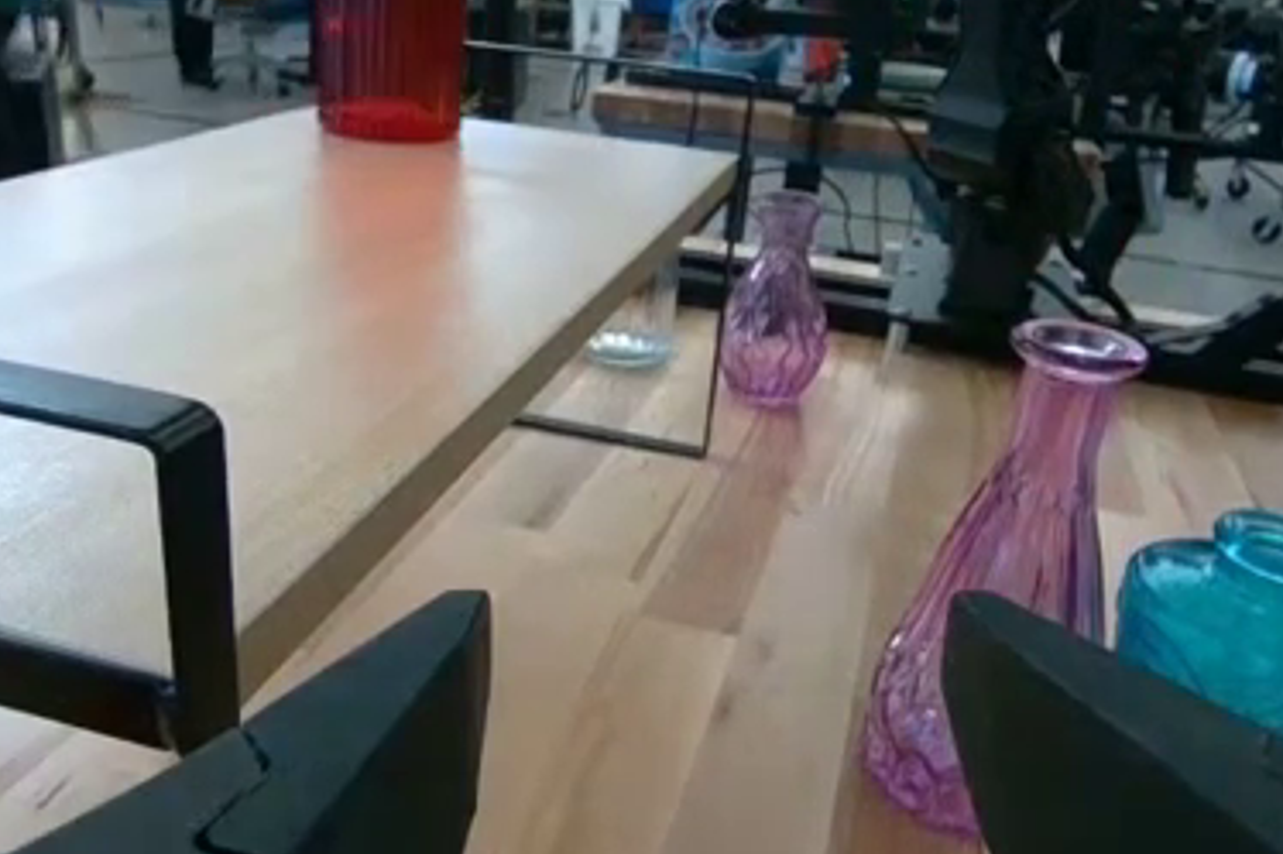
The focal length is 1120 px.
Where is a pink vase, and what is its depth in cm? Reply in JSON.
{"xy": [1017, 553], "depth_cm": 30.0}
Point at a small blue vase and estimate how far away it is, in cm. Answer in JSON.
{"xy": [1246, 625], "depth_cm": 28.8}
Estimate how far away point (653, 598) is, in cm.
42.8
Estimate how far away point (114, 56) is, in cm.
526.3
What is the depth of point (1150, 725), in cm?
7.6
